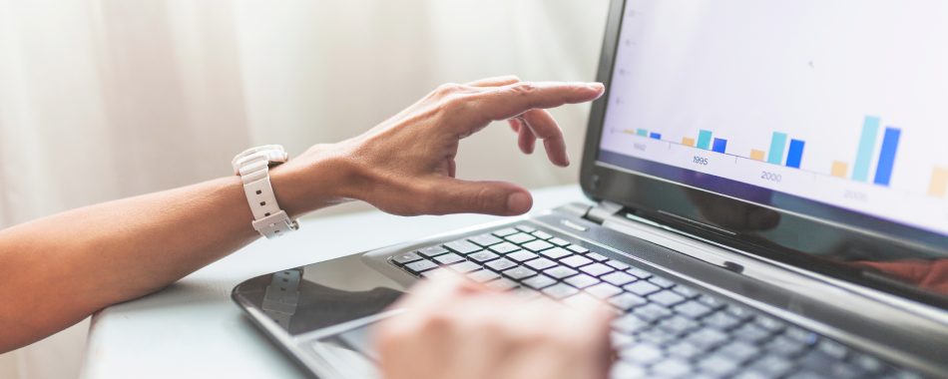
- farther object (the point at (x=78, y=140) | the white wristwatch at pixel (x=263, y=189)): The point at (x=78, y=140)
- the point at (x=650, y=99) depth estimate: 0.41 m
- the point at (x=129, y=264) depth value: 0.33 m
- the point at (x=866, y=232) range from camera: 0.31 m
